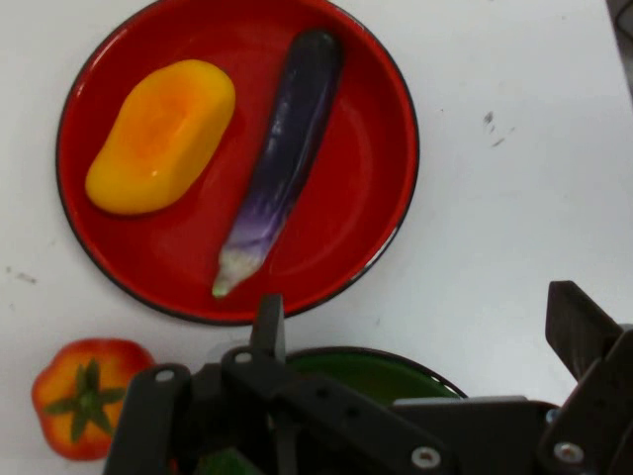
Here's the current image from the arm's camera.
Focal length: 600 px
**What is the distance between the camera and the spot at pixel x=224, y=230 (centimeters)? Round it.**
Looks like 44 cm.

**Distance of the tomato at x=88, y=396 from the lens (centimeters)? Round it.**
36 cm.

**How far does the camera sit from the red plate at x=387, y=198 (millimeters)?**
I'd say 419 mm.

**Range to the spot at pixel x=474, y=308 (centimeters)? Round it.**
Somewhere near 42 cm.

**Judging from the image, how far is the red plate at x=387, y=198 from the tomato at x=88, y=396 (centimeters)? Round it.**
About 23 cm.

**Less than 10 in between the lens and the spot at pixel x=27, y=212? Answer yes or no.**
No.

